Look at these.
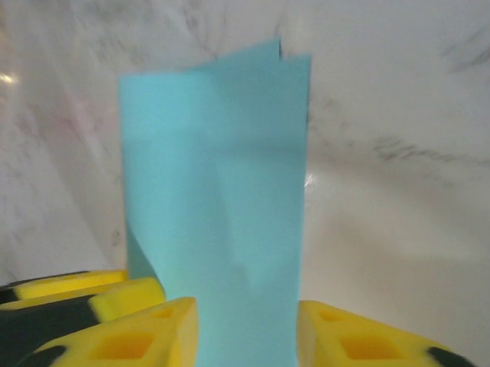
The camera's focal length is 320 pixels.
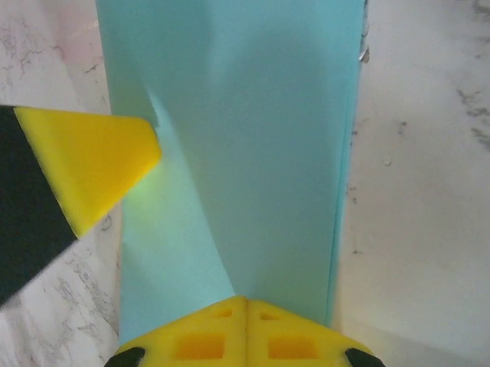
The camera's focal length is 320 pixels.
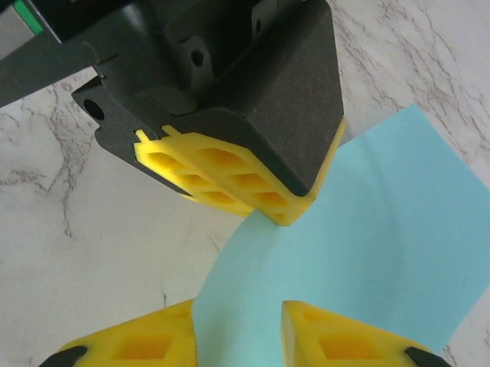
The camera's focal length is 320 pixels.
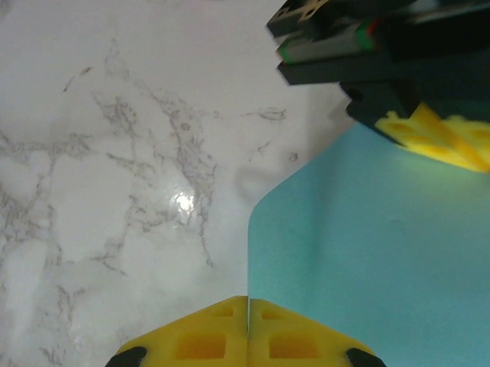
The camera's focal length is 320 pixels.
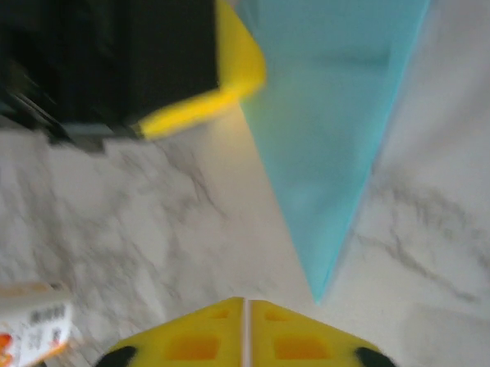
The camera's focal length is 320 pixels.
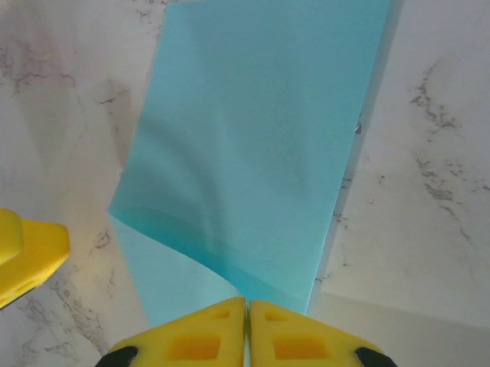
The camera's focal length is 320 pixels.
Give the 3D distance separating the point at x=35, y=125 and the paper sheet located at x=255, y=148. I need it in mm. Roughly 165 mm.
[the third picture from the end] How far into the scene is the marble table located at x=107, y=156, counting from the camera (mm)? Roughly 163 mm.
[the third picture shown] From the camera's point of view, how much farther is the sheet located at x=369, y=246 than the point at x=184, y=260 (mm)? Roughly 25 mm.
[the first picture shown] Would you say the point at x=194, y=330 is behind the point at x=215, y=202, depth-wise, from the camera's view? Nope.
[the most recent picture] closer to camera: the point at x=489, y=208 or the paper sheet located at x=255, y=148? The point at x=489, y=208.
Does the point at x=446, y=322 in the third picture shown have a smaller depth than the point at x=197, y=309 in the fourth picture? Nope.
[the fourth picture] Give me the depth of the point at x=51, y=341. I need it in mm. Roughly 127 mm.
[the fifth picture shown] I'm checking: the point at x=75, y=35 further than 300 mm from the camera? Nope.
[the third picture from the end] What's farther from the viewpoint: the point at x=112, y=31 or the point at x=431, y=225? The point at x=112, y=31.
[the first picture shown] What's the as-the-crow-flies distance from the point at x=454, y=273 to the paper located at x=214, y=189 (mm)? Roughly 92 mm.
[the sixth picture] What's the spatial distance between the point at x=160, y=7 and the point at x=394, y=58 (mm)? Roughly 108 mm.
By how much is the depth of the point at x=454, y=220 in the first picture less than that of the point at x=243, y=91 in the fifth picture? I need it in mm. 57 mm.
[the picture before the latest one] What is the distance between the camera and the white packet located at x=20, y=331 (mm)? Roughly 229 mm.
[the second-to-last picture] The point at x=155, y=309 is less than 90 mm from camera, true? Nope.
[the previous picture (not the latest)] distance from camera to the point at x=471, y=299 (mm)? Roughly 106 mm.
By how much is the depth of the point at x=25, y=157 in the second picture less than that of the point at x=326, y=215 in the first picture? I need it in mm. 34 mm.
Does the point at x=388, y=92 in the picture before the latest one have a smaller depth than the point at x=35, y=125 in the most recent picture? Yep.
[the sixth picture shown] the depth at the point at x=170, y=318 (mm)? Roughly 134 mm.
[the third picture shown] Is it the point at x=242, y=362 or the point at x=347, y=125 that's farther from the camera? The point at x=347, y=125.
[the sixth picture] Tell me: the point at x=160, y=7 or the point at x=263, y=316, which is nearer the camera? The point at x=263, y=316.
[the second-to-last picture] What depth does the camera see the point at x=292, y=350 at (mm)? Roughly 72 mm.
